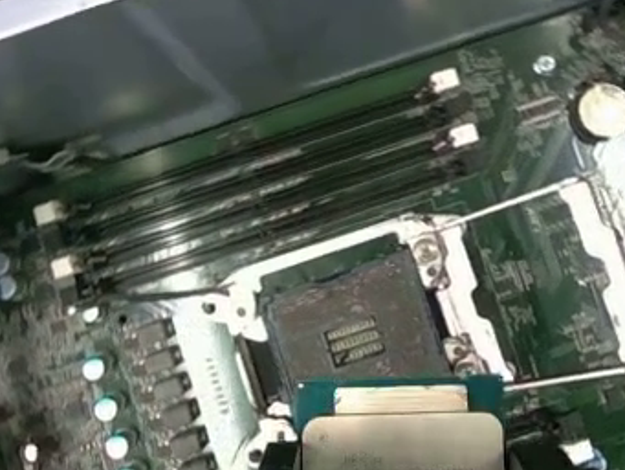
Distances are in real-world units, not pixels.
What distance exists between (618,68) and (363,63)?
0.096 m

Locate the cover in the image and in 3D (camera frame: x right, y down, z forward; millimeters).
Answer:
[618, 279], at (112, 16, 259)

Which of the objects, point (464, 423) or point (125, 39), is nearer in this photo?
point (464, 423)

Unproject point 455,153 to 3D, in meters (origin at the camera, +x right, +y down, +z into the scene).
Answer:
(0.051, -0.029, 0.256)

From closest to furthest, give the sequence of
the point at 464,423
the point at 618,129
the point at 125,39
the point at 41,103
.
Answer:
the point at 464,423 → the point at 125,39 → the point at 41,103 → the point at 618,129

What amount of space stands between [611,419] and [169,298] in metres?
0.166

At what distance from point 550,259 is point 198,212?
0.130m

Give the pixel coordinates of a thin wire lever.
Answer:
(495, 208)

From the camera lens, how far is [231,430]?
270mm

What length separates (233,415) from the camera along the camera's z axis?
27.0 centimetres

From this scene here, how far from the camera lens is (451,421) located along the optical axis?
0.154 metres

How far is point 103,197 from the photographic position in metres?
0.274

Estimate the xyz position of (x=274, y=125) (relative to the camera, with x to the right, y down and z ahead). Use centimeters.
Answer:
(-1.4, -4.1, 27.1)

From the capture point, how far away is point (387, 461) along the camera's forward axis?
0.155 m

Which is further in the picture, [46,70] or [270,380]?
[270,380]

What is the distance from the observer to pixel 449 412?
15.6 centimetres

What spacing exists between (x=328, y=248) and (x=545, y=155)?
0.087 m

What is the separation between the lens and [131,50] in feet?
0.599

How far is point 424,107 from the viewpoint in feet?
0.864
